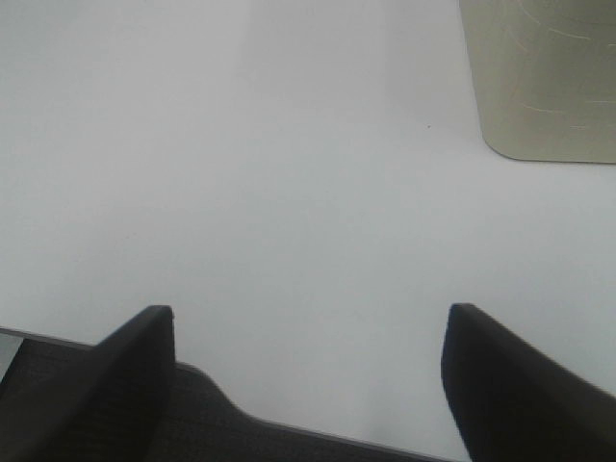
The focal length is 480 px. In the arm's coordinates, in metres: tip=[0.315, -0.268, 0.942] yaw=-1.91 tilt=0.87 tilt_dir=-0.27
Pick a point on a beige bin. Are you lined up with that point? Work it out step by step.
Beige bin: at (539, 76)
Where the gripper would land if lowered straight down: (327, 426)
Gap right in the picture ~ 0.156 m
Gap up in the picture ~ 0.219 m
Picture right, in the arm's axes = (cos(yaw), sin(yaw)) = (cos(-1.91), sin(-1.91)) = (-0.333, -0.943)
Picture up, in the arm's axes = (-sin(yaw), cos(yaw)) = (0.943, -0.333)
Move = gap right * picture right + gap up * picture up = 0.156 * (-0.333, -0.943) + 0.219 * (0.943, -0.333) = (0.155, -0.220) m
Target = tip + move = (0.315, -0.268) + (0.155, -0.220) = (0.470, -0.488) m
Length of the move = sqrt(0.155**2 + (-0.220)**2) = 0.269 m
Lined up (within 0.02 m)? 0.269 >= 0.02, so no
